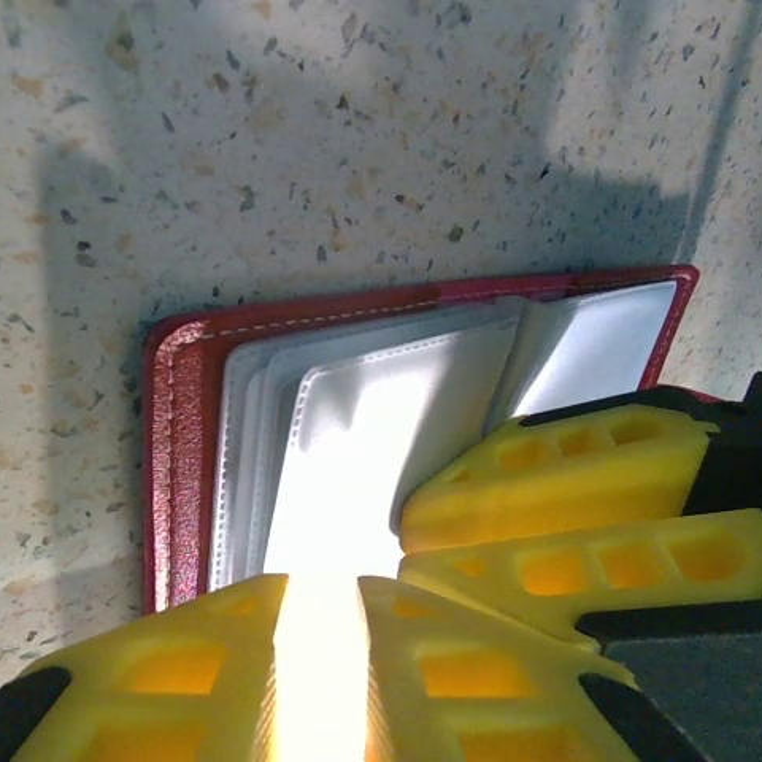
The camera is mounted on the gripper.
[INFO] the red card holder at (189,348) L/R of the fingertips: left
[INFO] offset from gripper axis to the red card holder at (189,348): 2.0 cm to the left and 3.6 cm up
